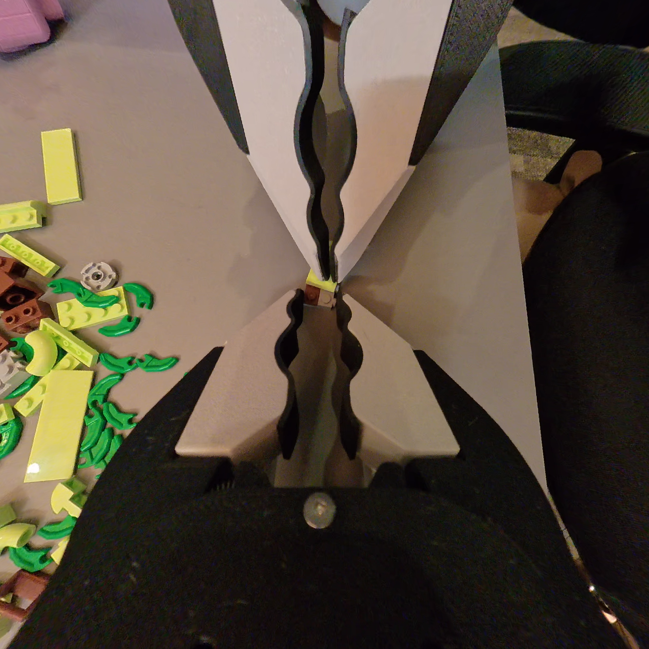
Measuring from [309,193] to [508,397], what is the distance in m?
0.147

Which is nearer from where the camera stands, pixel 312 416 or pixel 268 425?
pixel 268 425

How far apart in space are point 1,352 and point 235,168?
15.3 centimetres

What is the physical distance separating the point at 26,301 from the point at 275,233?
0.431ft

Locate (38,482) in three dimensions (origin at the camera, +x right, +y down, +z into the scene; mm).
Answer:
(-131, 72, 125)

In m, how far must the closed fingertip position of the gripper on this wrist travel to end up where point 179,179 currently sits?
0.114

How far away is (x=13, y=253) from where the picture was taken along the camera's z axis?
0.141 metres

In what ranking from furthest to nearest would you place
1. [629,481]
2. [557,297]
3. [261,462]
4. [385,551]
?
1. [557,297]
2. [629,481]
3. [261,462]
4. [385,551]

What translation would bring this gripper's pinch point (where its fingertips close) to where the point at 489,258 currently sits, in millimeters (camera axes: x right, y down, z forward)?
(102, -27, 15)

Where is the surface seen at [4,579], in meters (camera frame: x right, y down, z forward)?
(-0.137, 0.109, 0.116)

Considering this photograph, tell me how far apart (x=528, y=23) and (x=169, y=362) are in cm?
188.8

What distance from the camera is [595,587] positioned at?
13.1 centimetres

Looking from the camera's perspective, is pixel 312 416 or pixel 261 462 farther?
pixel 312 416

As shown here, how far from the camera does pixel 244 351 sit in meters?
0.094

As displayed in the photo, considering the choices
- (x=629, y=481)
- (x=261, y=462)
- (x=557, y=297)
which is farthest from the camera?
(x=557, y=297)

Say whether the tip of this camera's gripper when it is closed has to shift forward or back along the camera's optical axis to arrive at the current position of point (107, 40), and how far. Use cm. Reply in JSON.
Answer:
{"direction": "forward", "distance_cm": 2.8}

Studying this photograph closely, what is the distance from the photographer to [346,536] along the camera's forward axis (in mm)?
47

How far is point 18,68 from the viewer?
0.171 m

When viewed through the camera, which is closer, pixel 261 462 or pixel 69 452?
pixel 261 462

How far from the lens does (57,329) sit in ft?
0.436

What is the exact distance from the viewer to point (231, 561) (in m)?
0.044

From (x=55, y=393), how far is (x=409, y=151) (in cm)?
18.1

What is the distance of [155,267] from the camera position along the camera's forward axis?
0.151 meters

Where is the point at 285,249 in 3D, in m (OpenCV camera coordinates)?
(-0.023, -0.044, 0.159)

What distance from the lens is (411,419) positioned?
71 millimetres

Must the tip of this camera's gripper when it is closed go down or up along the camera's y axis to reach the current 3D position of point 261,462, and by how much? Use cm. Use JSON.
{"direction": "down", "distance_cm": 4.9}

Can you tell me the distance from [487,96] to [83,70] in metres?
0.273
